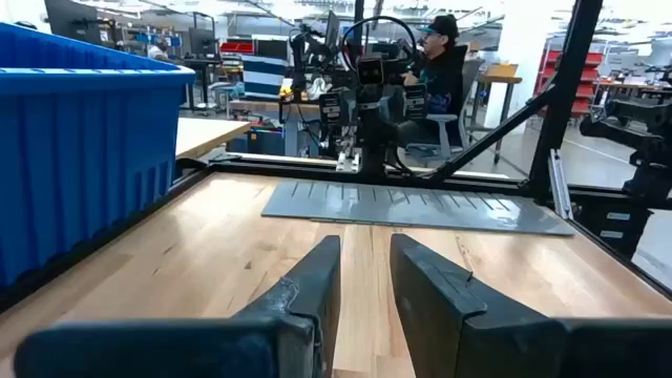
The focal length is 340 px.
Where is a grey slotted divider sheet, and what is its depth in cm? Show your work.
Pixel: (313, 200)
Edges: (271, 197), (560, 218)
Size in pixels = √((560 − 271)² + (218 − 197)²) = 290 px
Physical size ≈ 55.6 cm
Depth = focal length × physical size / size in pixels = 340 × 55.6 / 290 = 65.2 cm
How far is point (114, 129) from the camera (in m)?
0.414
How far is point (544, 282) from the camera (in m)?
0.439
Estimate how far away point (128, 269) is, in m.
0.407
